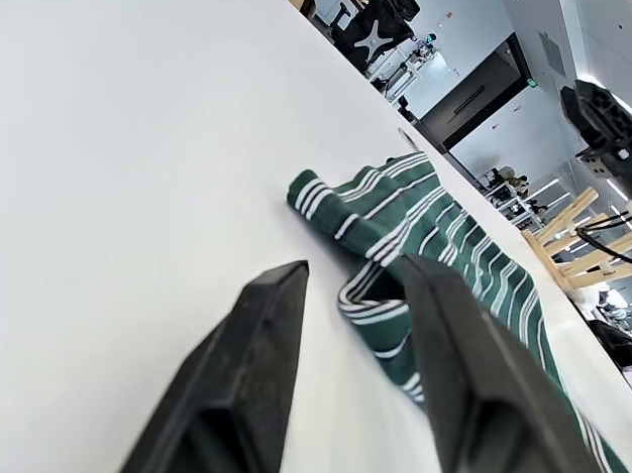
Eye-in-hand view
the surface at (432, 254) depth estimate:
24.5 cm
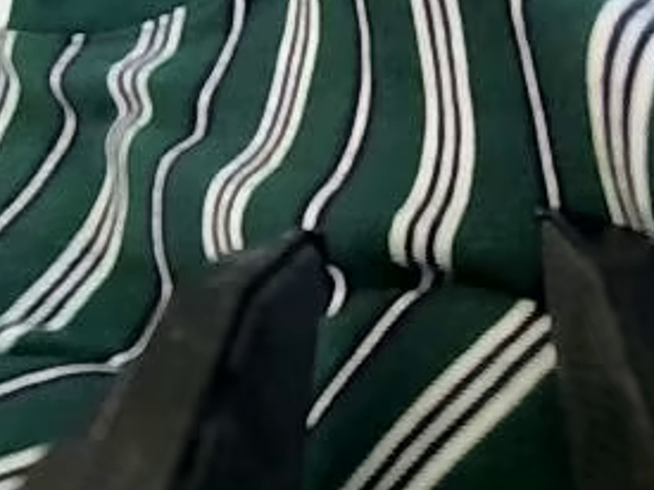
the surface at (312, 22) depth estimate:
15.4 cm
